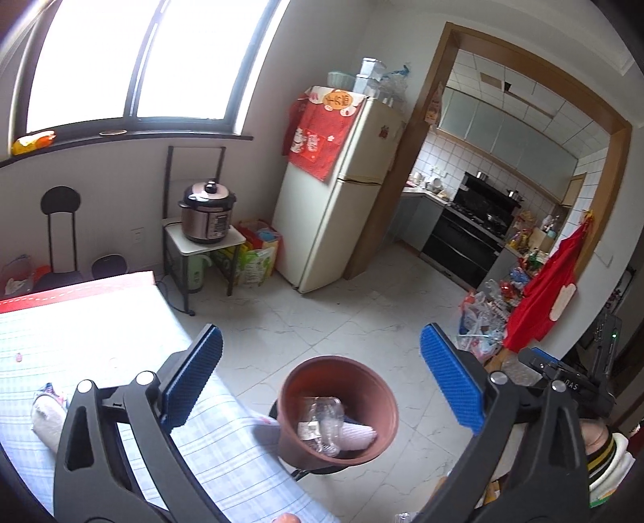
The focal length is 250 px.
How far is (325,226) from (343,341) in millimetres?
736

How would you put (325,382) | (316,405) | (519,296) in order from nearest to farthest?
(316,405), (325,382), (519,296)

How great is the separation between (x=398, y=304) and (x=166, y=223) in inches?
73.54

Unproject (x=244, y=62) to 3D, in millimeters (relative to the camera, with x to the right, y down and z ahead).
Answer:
(-486, -1222, 1132)

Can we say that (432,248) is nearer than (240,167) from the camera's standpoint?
No

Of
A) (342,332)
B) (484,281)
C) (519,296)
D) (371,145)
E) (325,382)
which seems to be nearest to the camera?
(325,382)

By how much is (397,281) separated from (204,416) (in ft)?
7.562

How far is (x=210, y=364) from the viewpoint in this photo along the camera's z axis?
93 millimetres

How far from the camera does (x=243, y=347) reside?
1236 millimetres

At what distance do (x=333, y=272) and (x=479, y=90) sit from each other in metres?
2.707

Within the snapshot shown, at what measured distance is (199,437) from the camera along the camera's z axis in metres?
0.258

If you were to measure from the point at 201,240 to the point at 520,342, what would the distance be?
208.4 cm

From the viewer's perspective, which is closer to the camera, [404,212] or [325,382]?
[325,382]

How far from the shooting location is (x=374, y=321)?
1780mm

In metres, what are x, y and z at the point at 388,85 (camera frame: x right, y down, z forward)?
(0.395, -1.032, 1.181)

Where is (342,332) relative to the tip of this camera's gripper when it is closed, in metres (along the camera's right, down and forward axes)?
(0.131, 0.451, 1.452)

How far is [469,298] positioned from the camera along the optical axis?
2225 mm

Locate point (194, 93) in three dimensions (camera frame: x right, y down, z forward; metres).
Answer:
(-0.744, -0.963, 1.061)

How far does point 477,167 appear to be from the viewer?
2.755 metres

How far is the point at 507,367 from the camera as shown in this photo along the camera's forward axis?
131.2cm

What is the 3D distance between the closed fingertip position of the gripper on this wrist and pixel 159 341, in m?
0.399

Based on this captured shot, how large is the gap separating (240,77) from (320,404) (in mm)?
1686

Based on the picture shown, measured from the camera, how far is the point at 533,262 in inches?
67.72

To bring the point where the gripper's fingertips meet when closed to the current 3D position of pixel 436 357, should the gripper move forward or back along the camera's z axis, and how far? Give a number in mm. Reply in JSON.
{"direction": "back", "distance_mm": 39}

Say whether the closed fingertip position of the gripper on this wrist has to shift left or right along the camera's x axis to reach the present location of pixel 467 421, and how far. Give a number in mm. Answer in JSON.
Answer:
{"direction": "right", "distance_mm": 51}

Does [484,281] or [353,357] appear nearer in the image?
[353,357]

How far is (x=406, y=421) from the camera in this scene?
3.628 feet
